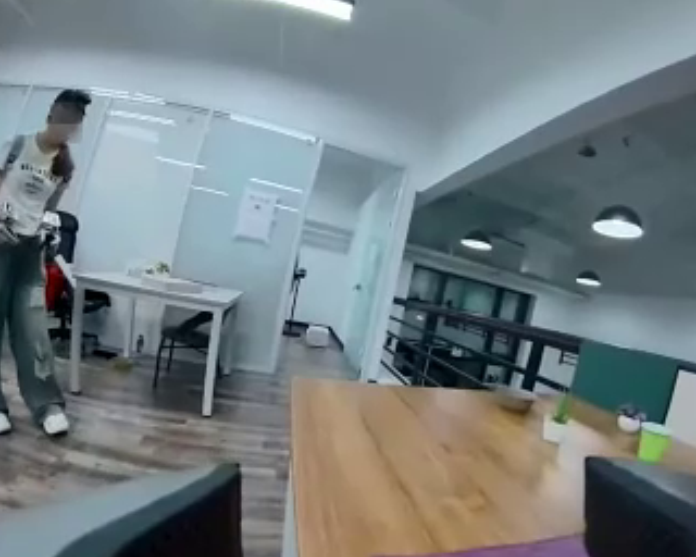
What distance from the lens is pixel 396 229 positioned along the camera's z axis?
3420mm

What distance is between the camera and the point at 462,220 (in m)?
4.891

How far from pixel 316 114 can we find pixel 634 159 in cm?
368.4

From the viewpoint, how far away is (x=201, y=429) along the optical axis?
190.7 cm

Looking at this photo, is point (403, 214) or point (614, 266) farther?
point (614, 266)

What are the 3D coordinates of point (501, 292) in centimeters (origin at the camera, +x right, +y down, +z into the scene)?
(253.4, 21.3, 502.5)

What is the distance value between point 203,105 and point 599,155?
440.5 cm

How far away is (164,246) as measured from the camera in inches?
119.91

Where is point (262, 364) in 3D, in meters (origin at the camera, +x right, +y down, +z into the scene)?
(-0.872, 0.842, 3.221)

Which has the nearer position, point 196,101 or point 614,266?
point 196,101

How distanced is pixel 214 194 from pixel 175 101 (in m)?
1.067

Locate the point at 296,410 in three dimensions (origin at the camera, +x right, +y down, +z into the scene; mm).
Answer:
(-107, 256, 621)

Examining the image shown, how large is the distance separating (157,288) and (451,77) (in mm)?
3506

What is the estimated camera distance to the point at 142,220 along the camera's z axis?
9.879 ft

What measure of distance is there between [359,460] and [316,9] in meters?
2.790

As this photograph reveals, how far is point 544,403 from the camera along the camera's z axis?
2.826ft

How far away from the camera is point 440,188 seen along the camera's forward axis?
125.30 inches

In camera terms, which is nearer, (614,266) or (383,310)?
(383,310)

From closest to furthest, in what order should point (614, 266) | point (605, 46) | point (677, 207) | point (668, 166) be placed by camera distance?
point (605, 46) < point (668, 166) < point (677, 207) < point (614, 266)

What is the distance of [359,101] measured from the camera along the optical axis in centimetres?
329.8

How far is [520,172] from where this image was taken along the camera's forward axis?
4.208m

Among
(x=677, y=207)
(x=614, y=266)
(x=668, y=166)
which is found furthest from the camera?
(x=614, y=266)

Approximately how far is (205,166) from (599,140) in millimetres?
4179
